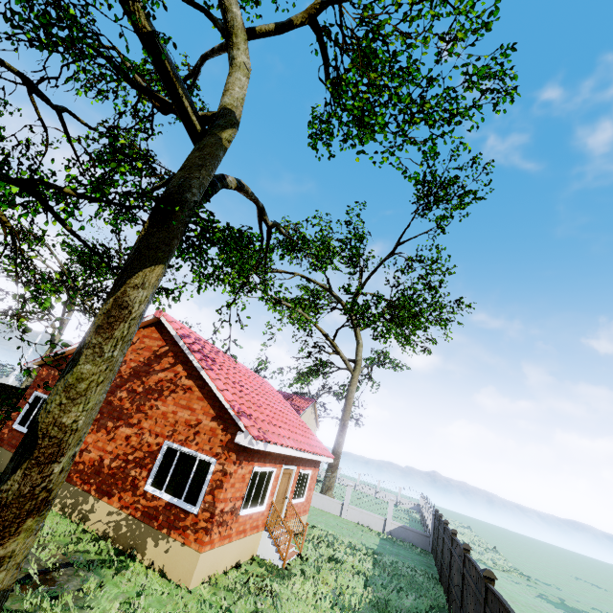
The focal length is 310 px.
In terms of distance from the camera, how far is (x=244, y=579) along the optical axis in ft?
29.6

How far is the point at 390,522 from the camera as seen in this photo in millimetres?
21578

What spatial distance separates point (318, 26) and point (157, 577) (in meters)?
16.2

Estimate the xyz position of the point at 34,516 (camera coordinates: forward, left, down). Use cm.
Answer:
(448, 398, 307)

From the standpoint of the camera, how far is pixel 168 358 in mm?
11195

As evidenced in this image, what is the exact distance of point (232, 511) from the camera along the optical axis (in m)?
9.12

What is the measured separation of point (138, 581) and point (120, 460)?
3.61m

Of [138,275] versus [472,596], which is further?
[472,596]

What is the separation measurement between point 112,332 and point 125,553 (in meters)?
6.77

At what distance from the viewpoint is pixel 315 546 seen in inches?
548

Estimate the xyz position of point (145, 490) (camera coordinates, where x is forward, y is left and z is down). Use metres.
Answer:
(9.12, 4.80, 5.49)

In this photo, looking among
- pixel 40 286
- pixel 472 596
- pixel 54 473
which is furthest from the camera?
pixel 472 596

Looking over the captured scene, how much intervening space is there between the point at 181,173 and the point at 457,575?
15.1m

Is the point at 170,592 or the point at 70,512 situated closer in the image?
the point at 170,592

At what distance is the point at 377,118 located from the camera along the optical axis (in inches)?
400

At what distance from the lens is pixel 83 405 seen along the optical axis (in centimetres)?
495

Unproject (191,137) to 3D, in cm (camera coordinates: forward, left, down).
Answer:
(714, 269, -394)

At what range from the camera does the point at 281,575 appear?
9.85m

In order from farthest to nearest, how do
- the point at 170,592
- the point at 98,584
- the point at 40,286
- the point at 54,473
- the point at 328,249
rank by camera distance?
the point at 328,249, the point at 170,592, the point at 98,584, the point at 40,286, the point at 54,473

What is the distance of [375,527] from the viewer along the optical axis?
71.5 ft

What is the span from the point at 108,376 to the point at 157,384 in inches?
237

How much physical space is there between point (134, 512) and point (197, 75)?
17108mm

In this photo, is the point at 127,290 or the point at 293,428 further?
the point at 293,428
